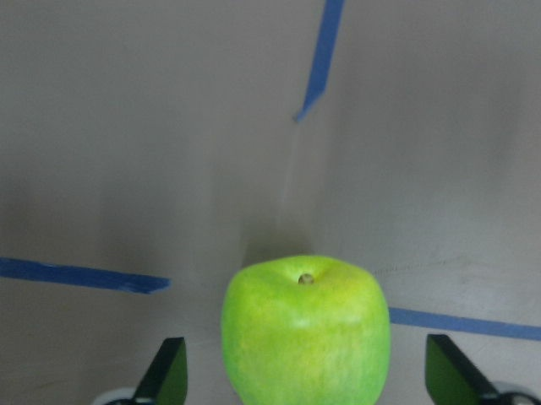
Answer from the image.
Question: Find the distance between point (303, 162) and the camera. Measure in cm.
Answer: 21.5 cm

Question: Find the distance between point (391, 85) and the camera. Measure in cm.
Answer: 21.8 cm

Question: Find the distance between point (435, 36) and the camera. Measure in cm.
Answer: 21.8 cm

Question: Find the distance between point (235, 162) and the camera. Measure in cm.
Answer: 20.7 cm

Question: Find the distance between point (71, 165) and the camera. Measure in cm.
Answer: 19.1 cm

Question: Find the distance between point (458, 137) and the camera. Measure in cm.
Answer: 23.2 cm

